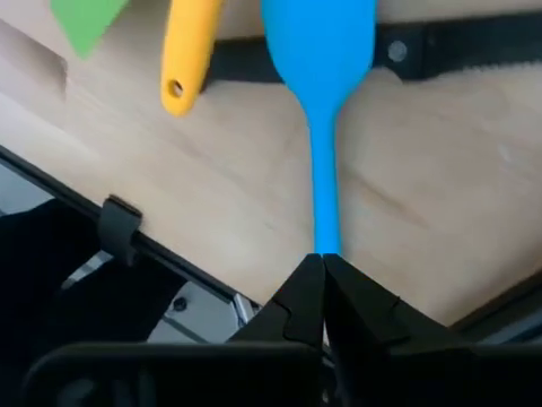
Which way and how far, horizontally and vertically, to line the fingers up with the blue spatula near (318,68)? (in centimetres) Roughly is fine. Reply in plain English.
0cm right and 6cm up.
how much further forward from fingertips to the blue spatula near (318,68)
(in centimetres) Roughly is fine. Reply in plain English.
Something like 4cm.
